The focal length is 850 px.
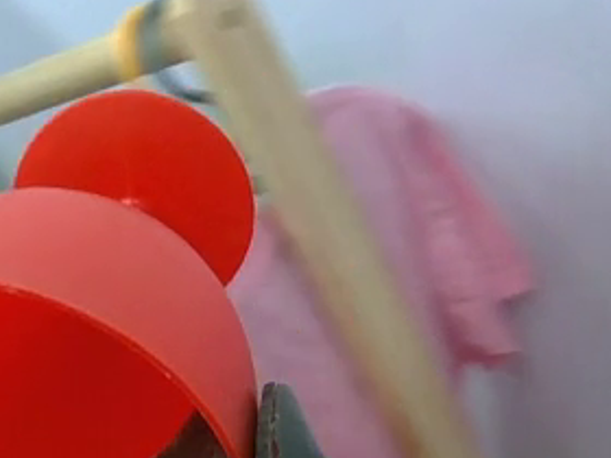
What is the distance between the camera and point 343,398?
0.503 m

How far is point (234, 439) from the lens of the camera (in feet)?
0.368

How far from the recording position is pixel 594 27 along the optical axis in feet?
1.776

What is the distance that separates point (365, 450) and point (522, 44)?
0.284 meters

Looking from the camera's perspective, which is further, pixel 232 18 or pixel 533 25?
pixel 533 25

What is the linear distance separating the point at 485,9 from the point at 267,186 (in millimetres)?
222

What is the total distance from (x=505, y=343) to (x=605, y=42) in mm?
239

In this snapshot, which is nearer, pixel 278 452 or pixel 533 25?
pixel 278 452

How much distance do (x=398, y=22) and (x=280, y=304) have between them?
0.821 ft

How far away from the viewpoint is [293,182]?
45.2 cm

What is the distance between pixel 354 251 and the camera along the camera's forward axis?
0.481 meters

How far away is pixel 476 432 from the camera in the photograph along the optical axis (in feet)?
2.605

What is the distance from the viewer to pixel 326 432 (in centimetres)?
49.7

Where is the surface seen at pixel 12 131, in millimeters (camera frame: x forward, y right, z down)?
(911, -314, -103)

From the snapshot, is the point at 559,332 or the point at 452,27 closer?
the point at 452,27

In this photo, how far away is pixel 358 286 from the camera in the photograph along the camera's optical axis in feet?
1.574

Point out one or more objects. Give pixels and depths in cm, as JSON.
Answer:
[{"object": "slanting wooden post", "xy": [330, 245], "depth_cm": 46.6}, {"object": "pink garment", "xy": [417, 223], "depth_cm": 60.7}]

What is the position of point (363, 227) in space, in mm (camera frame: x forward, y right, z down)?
(489, 33, 0)
